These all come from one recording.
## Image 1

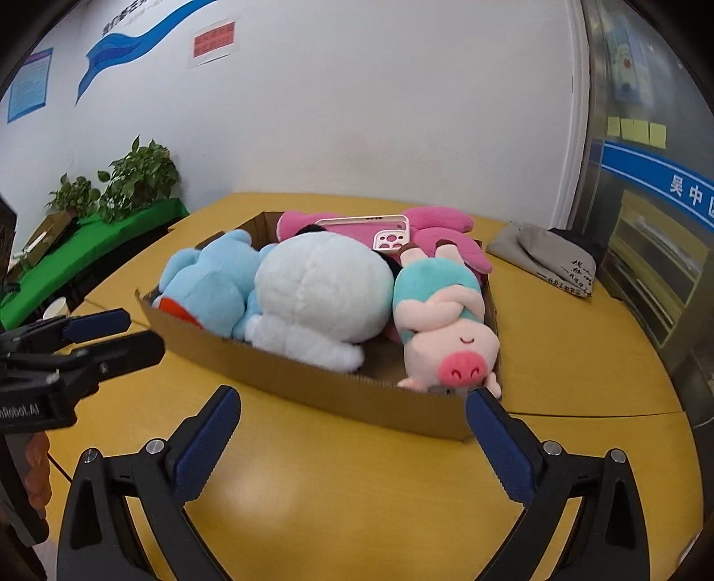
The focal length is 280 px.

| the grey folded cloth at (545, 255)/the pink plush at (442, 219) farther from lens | the grey folded cloth |
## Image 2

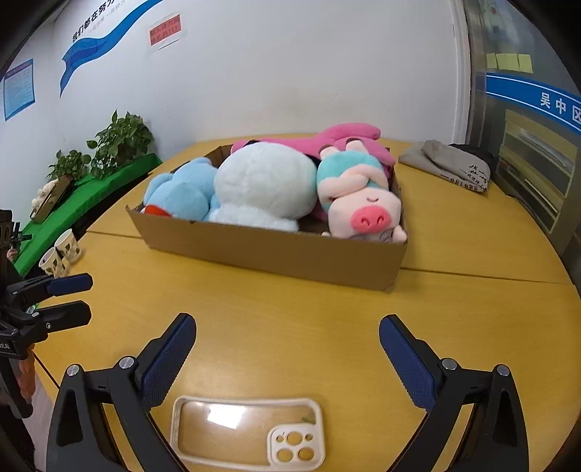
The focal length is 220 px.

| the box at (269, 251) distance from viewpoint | 28 centimetres |
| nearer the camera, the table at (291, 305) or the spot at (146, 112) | the table at (291, 305) |
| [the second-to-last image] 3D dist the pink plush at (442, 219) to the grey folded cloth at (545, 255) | 37 centimetres |
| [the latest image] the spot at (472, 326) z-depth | 20 centimetres |
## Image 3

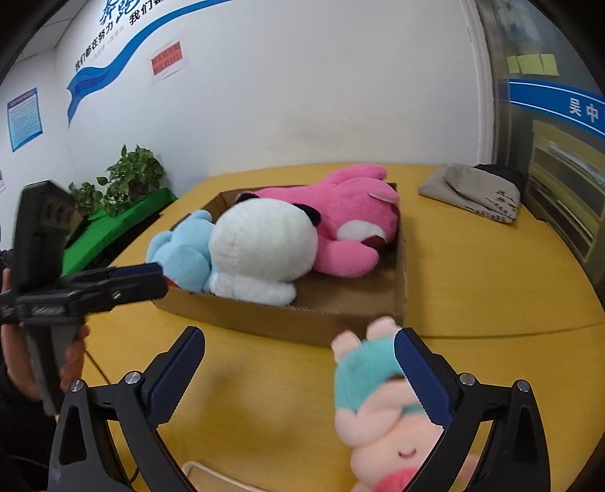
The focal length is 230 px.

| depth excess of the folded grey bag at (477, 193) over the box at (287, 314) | 22 centimetres |
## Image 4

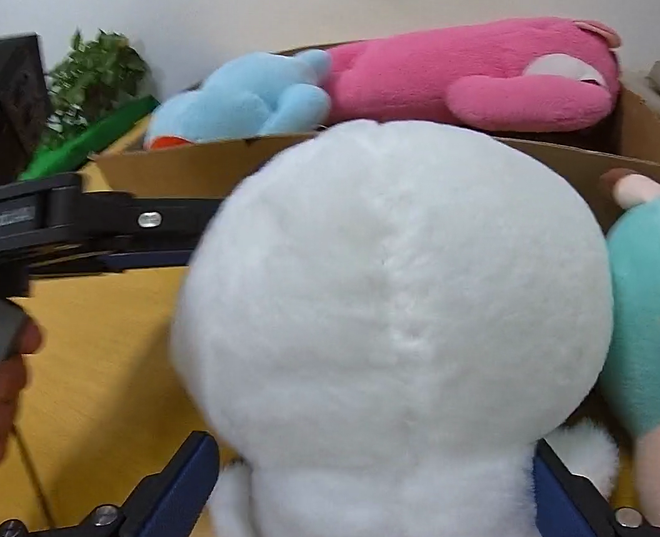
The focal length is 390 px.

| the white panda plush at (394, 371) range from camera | 9 centimetres |
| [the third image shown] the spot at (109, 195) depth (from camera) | 99 centimetres |
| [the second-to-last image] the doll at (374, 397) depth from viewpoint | 15 centimetres |
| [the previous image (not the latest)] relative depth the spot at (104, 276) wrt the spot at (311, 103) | -59 centimetres |
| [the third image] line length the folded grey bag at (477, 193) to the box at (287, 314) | 60 centimetres |
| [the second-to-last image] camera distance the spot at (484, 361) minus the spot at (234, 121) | -67 centimetres |
